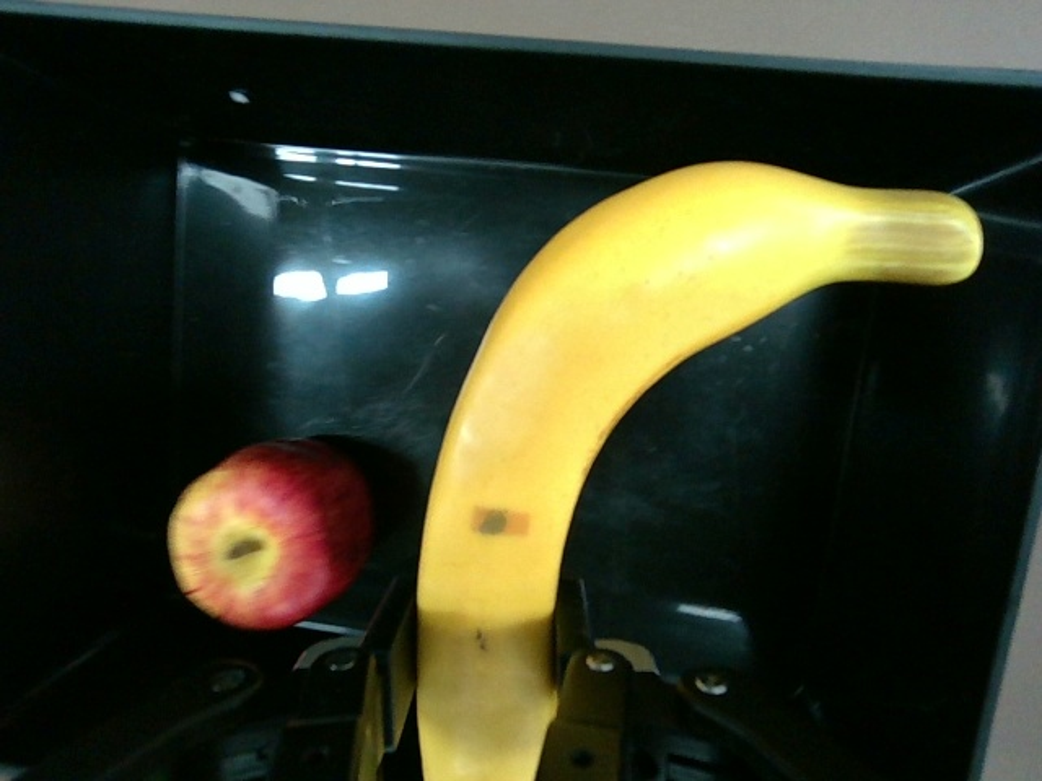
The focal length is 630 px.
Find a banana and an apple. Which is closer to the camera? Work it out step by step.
Banana: at (678, 261), depth ≈ 11.9 cm
Apple: at (269, 536), depth ≈ 22.0 cm
Depths: 11.9 < 22.0
Closer: banana
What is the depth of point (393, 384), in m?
0.276
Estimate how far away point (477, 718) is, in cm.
13.5
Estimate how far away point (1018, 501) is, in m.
0.173
